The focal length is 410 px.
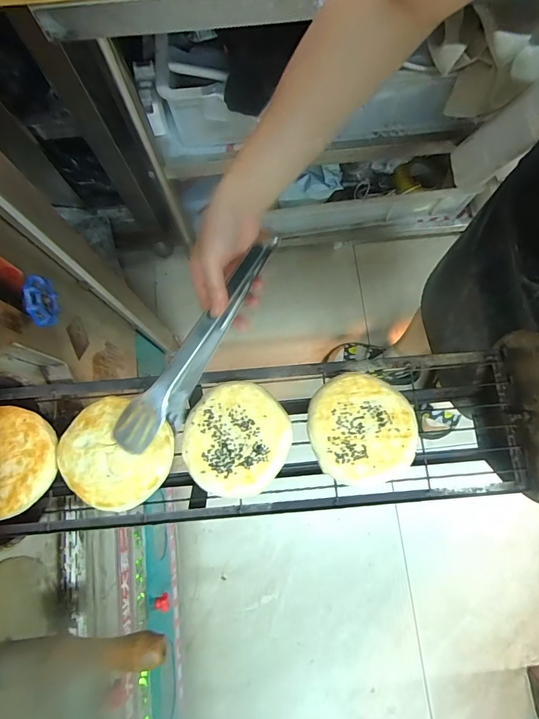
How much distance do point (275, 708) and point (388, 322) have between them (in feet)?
3.309

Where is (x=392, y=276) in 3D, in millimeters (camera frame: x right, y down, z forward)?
(353, -240, 1181)

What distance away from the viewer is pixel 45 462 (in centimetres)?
42.7

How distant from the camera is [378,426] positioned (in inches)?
17.03

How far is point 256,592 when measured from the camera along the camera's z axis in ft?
3.419

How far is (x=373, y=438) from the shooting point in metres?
0.430

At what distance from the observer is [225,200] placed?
1.294ft

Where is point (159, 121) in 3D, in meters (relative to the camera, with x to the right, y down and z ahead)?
(-0.197, -0.425, 0.733)

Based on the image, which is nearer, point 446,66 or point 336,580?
point 446,66

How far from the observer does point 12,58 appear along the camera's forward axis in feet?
2.079

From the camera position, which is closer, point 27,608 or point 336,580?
point 27,608

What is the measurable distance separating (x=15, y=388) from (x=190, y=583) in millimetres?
776

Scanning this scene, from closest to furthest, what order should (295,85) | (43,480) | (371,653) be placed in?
(295,85) < (43,480) < (371,653)

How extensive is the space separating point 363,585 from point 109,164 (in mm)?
1162

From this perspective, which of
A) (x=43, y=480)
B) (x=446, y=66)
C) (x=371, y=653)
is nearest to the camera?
(x=43, y=480)

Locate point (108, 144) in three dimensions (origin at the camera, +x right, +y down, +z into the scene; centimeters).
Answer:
(-32.1, -42.9, 81.9)

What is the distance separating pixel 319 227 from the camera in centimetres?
103.1

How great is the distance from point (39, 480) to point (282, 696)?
3.057ft

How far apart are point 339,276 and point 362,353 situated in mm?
252

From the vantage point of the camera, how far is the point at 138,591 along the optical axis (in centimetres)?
67.2

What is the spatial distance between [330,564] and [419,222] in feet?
3.014

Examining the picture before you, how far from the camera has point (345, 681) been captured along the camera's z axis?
99.7 centimetres

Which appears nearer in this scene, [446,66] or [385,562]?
[446,66]
